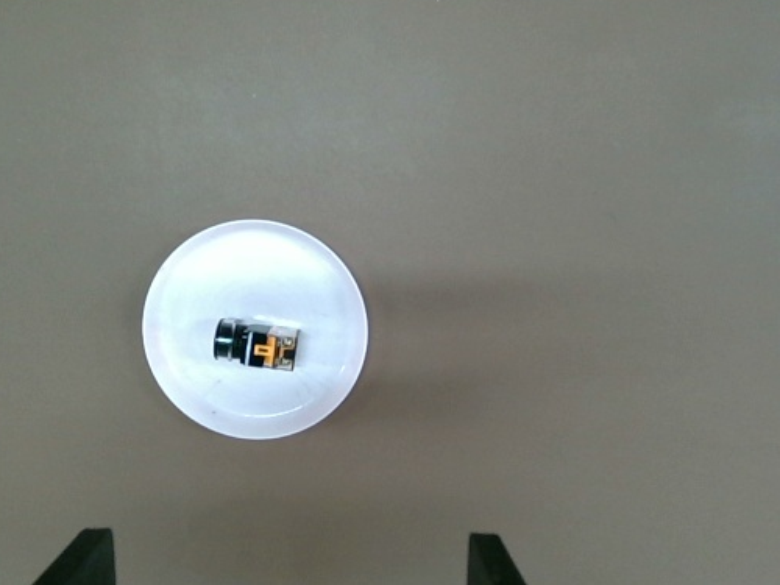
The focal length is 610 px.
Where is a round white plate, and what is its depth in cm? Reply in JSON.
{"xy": [250, 270], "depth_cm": 50.0}
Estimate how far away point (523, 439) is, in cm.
53.5
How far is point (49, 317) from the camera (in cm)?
51.1
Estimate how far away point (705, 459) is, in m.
0.538
